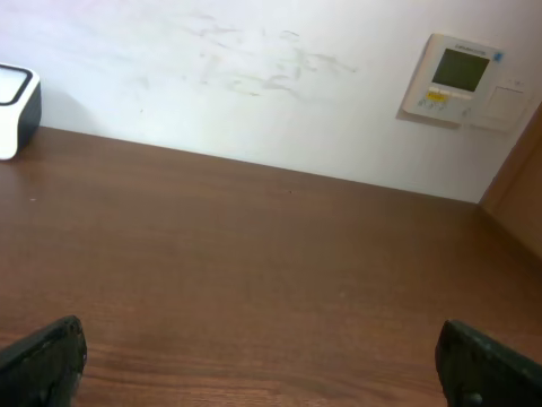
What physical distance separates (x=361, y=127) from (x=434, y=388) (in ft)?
1.43

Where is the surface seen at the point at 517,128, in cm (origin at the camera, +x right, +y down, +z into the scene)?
(45.2, -13.8, 67.9)

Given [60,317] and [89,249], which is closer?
[60,317]

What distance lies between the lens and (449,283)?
0.47 metres

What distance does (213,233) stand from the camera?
0.43 metres

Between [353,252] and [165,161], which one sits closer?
[353,252]

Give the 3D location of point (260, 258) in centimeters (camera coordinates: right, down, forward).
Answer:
(-1.2, 6.1, 41.1)

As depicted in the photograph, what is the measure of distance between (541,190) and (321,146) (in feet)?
1.24

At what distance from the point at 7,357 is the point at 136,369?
8.53 inches

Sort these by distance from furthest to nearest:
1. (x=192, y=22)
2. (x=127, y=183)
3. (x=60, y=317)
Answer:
(x=192, y=22) > (x=127, y=183) > (x=60, y=317)

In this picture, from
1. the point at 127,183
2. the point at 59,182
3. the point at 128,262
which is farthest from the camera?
the point at 127,183

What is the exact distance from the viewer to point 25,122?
0.46m

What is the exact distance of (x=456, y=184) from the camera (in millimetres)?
724

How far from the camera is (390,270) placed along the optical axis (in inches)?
17.92

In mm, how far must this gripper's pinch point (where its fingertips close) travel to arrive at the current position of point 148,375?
203

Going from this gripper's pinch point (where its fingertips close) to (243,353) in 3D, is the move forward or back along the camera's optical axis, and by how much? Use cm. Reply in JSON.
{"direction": "forward", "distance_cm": 20.0}

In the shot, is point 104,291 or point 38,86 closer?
point 104,291

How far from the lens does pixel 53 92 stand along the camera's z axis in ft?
1.79

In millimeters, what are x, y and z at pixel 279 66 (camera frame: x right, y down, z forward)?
(13, -214, 571)

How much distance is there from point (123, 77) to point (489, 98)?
610 millimetres

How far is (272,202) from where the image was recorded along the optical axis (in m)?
0.53

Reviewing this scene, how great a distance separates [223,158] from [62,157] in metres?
0.24

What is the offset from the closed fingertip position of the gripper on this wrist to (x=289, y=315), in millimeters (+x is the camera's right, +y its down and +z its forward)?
(20, 71, 250)

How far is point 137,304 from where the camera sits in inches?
12.19

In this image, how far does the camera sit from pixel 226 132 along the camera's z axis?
613mm

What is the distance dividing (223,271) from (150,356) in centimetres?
11.9

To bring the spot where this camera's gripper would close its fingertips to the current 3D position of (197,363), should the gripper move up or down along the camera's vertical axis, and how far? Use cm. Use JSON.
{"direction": "down", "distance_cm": 8.7}
